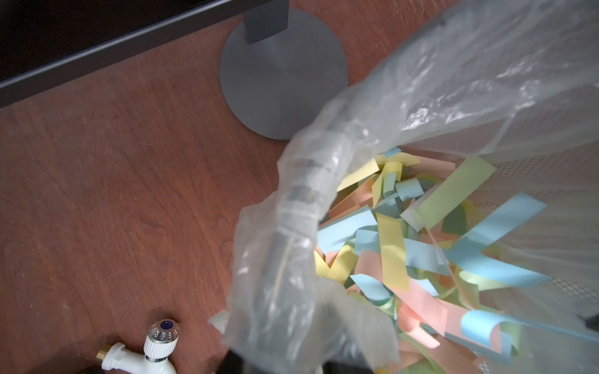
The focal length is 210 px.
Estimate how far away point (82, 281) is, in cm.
28.4
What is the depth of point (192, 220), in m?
0.30
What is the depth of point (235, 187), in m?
0.31
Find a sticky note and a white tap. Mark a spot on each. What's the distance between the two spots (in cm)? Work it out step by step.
Sticky note: pixel (396, 277), depth ≈ 14.5 cm
White tap: pixel (115, 353), depth ≈ 26.4 cm
Gap across the image ≈ 32.7 cm
Depth gap = 26.4 − 14.5 = 11.9 cm
Straight-line distance = √(gap across the image² + depth gap²) = √(32.7² + 11.9²) = 34.8 cm
